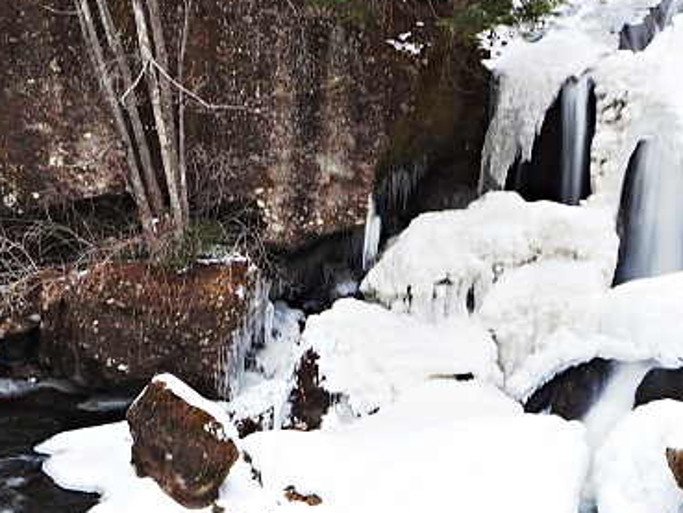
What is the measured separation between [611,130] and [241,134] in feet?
13.1

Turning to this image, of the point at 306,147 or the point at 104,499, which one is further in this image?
the point at 306,147

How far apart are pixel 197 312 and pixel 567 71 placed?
16.3ft

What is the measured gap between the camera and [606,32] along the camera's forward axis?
44.7 ft

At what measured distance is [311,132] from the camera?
12.8 meters

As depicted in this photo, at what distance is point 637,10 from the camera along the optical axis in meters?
14.1

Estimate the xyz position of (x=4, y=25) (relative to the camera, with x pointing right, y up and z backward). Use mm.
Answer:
(-3844, 2643, -12083)

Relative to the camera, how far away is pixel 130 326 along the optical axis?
1164cm

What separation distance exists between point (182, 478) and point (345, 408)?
2.04 metres

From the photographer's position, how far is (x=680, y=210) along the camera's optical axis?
39.7 ft

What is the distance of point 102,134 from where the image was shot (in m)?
12.4

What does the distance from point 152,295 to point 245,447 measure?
2172mm

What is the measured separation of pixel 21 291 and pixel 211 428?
358 cm

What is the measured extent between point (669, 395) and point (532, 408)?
124cm

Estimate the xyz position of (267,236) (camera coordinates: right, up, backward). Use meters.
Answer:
(-0.87, 0.24, -12.88)

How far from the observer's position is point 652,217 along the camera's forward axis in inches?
480

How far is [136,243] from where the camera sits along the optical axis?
1206 cm

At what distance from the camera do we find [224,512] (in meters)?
9.49

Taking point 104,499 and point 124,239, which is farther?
point 124,239

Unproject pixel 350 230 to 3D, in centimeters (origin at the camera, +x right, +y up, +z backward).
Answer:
(7, 31, -1308)
